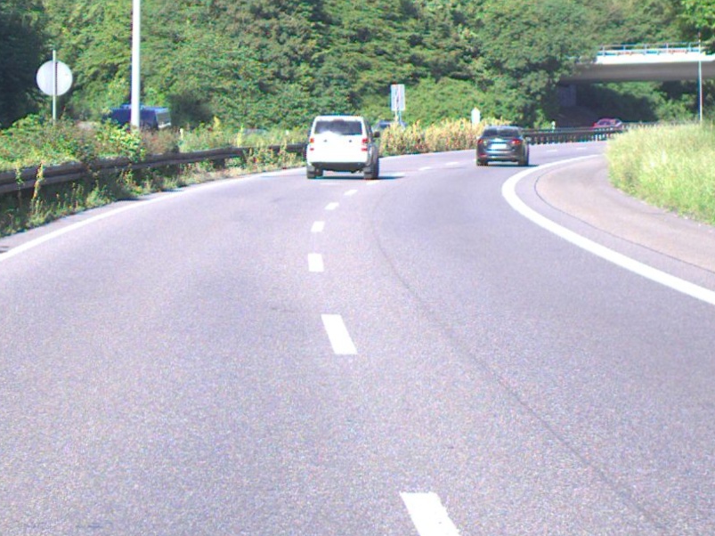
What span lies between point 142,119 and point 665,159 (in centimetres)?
1291

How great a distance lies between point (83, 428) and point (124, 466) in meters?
1.60

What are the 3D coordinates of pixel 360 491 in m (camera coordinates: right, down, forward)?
(0.01, 0.94, 13.04)

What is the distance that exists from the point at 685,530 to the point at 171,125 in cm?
5868

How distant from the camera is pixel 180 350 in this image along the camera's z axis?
20.5 metres

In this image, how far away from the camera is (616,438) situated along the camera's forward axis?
15.5 meters

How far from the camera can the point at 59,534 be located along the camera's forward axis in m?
11.6

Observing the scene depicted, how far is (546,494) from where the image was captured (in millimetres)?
13014

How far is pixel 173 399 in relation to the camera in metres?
17.2

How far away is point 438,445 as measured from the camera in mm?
14981

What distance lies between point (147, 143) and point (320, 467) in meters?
51.6

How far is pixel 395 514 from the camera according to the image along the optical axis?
12.4 meters

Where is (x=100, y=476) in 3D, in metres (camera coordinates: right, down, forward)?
(-1.13, 0.91, 13.42)

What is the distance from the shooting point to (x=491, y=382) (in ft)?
61.3

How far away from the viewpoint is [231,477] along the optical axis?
13530 mm

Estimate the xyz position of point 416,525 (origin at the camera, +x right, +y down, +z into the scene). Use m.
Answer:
(0.23, 1.00, 11.93)

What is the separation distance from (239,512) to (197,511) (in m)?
0.23

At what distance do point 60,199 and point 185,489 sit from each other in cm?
3647
